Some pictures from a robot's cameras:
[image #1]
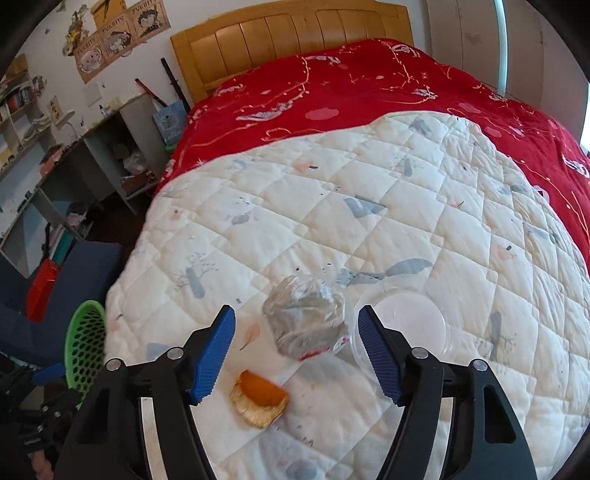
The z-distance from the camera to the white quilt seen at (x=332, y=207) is 268 millimeters.
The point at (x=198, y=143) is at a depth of 517 millimeters.
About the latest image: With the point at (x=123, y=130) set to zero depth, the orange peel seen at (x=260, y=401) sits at -956 millimeters.
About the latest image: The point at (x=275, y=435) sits 133 millimeters from the camera.
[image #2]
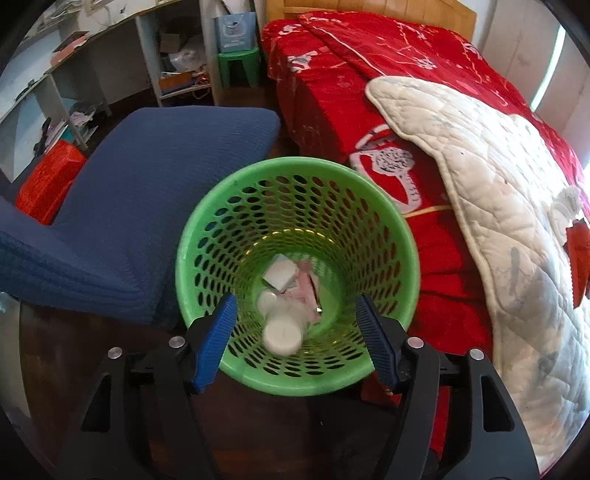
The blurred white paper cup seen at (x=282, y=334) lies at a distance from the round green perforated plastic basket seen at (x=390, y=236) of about 221 millimeters.
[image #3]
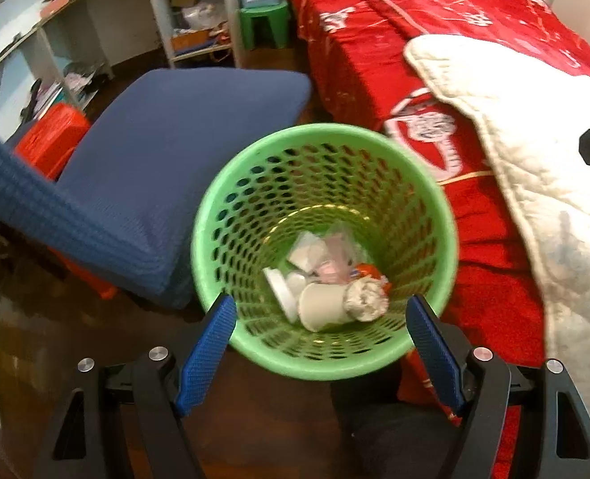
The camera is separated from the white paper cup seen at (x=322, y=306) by 386 millimeters.
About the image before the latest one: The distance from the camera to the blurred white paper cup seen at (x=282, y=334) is 339 millimeters.
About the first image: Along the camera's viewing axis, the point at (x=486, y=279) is 169 millimeters out.
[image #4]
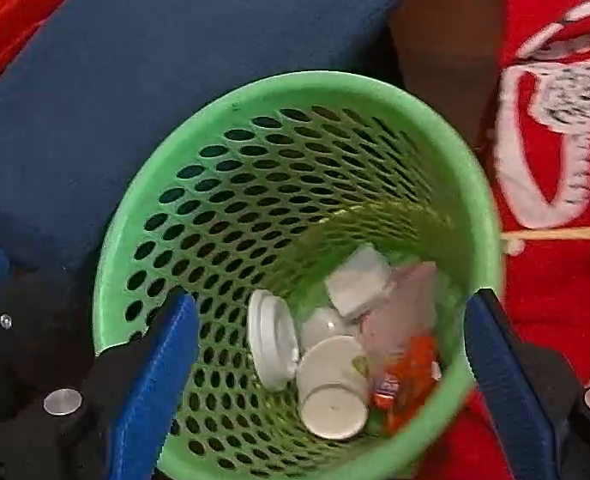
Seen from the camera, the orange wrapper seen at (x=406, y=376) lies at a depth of 412 millimeters.
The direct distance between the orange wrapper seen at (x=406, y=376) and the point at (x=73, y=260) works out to 276 millimeters.
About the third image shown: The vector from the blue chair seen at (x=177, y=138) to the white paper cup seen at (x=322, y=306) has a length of 321 millimeters.
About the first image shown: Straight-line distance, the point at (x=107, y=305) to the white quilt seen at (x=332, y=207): 341 millimeters.
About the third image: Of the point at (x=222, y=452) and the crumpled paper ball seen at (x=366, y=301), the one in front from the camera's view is the crumpled paper ball seen at (x=366, y=301).
